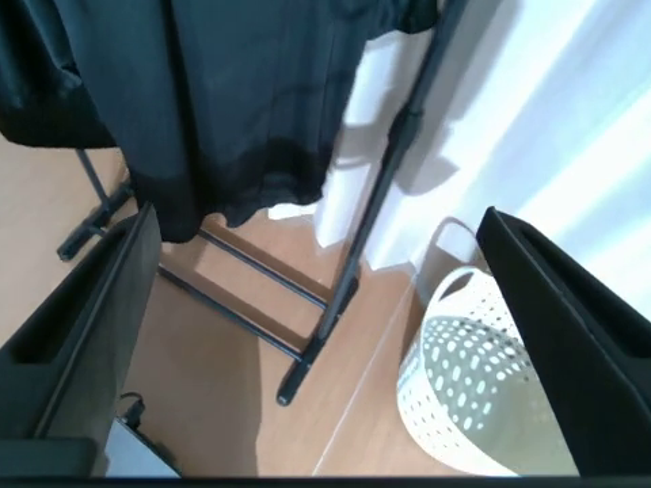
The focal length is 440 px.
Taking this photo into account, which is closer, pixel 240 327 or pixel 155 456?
pixel 155 456

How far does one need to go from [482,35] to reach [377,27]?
144 mm

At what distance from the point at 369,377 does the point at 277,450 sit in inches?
11.64

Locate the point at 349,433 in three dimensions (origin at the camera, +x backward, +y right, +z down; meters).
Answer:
(-1.075, 0.055, 0.464)

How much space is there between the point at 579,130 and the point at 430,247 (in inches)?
21.35

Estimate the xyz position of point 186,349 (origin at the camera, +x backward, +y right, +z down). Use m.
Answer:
(-1.124, -0.369, 0.278)

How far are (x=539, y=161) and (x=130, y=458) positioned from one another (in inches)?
35.53

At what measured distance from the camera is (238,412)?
3.488 ft

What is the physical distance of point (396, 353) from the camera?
3.913 ft

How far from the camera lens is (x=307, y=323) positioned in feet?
3.981

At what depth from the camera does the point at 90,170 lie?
1177mm

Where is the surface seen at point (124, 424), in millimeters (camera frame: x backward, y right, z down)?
(-807, -390, 351)

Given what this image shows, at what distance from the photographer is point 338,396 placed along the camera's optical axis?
3.659 feet

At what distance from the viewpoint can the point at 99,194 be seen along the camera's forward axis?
4.062 feet

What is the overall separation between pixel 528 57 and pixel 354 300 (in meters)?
0.763

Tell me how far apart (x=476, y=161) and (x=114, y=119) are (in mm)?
666

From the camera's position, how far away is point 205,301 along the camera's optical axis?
3.895 feet

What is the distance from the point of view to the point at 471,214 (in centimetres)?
99.2

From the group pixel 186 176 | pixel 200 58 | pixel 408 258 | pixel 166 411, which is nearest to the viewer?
pixel 200 58

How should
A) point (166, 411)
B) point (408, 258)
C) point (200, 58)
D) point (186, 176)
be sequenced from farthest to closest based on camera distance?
point (408, 258) > point (166, 411) > point (186, 176) > point (200, 58)

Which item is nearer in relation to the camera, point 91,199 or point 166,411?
point 166,411

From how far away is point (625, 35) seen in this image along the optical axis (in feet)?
1.878

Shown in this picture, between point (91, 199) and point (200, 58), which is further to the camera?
point (91, 199)
